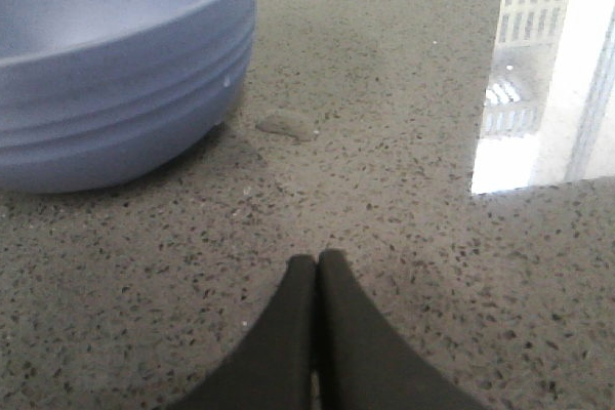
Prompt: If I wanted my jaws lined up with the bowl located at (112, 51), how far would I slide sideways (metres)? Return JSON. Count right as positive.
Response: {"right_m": -0.056}

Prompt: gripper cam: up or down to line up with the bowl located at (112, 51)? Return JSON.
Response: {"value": "up"}

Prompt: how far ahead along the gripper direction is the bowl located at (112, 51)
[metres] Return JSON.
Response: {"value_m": 0.039}

